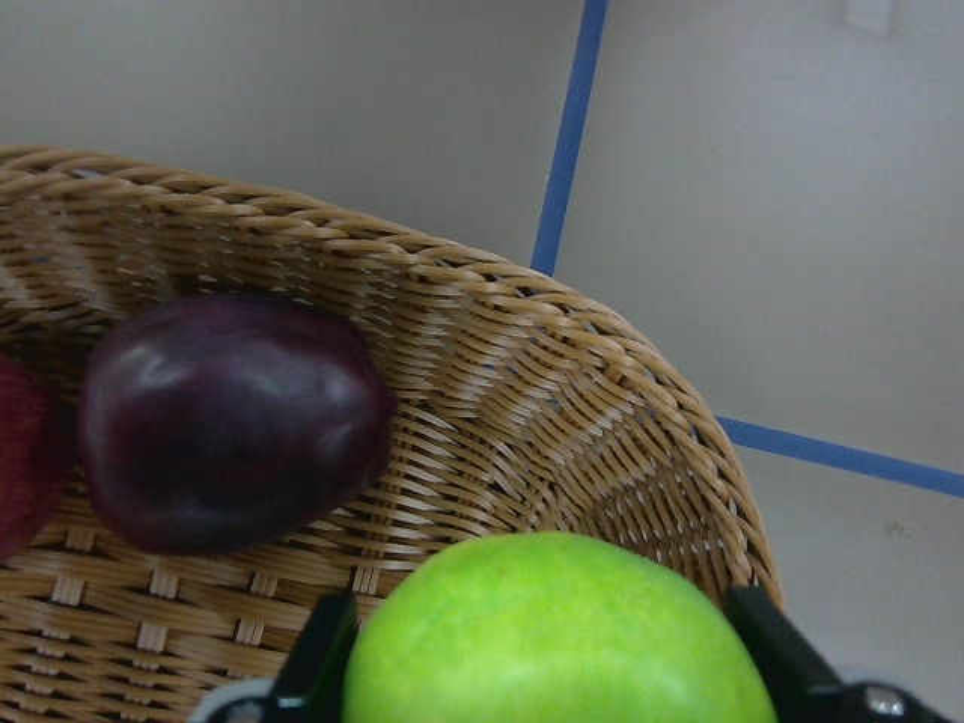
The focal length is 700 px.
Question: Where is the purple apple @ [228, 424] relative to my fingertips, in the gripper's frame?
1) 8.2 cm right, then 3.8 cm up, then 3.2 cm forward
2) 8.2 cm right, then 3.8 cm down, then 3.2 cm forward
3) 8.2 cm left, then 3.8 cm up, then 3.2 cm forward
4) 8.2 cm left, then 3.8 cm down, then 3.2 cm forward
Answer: 3)

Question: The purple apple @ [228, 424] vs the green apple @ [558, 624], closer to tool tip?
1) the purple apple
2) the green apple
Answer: 2)

